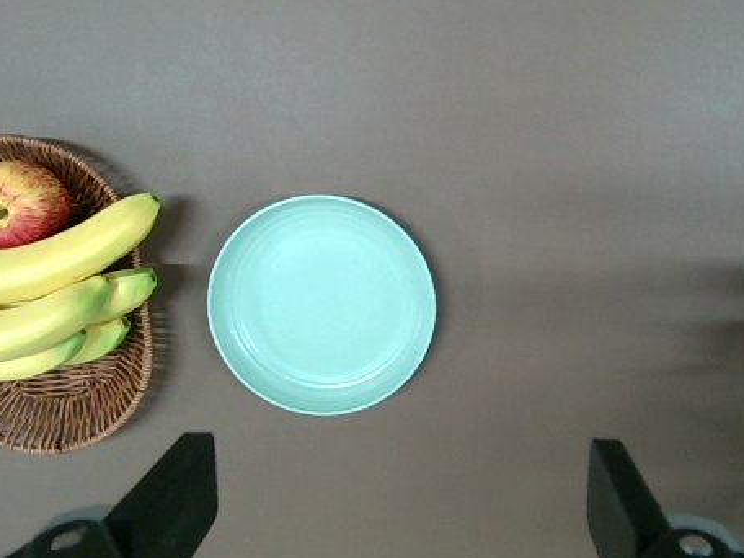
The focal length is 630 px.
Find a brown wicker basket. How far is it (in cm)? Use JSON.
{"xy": [59, 411], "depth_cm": 57.1}
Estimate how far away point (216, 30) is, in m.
0.53
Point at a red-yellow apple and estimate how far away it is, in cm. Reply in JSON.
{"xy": [12, 203], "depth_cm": 48.1}
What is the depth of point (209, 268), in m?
0.57
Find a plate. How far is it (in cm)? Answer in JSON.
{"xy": [320, 289], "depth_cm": 56.7}
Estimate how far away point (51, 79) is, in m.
0.54
